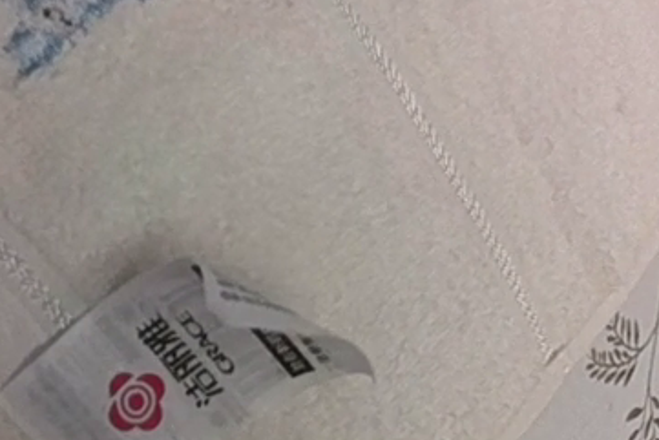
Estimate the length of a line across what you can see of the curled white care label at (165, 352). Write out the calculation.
True span ≈ 2.8 cm
Edges: (119, 287), (224, 436)
Span in pixels = √((224 − 119)² + (436 − 287)²) = 182 px
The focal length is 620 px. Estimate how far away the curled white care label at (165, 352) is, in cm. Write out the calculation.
Distance from the camera = focal length × true span / span in pixels = 620 × 2.8 / 182 = 9.5 cm
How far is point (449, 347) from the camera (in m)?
0.117
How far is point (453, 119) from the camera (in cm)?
11.6
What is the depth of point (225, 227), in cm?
9.7
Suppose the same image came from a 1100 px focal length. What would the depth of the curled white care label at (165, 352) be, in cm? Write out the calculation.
Distance from the camera = focal length × true span / span in pixels = 1100 × 2.8 / 182 = 16.9 cm
